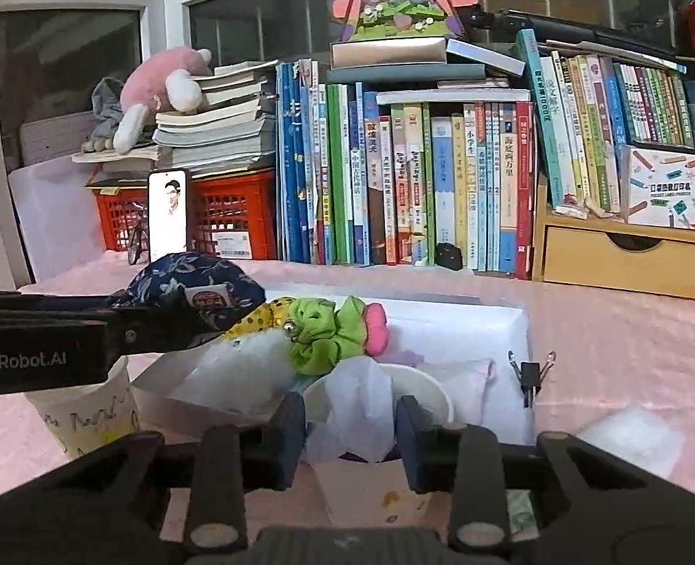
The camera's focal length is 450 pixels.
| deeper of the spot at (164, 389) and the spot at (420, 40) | the spot at (420, 40) |
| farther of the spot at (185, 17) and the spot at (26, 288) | the spot at (185, 17) |
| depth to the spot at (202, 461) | 7.6 centimeters |
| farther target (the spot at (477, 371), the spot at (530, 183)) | the spot at (530, 183) |
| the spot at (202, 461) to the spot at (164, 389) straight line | 28.3 centimeters |
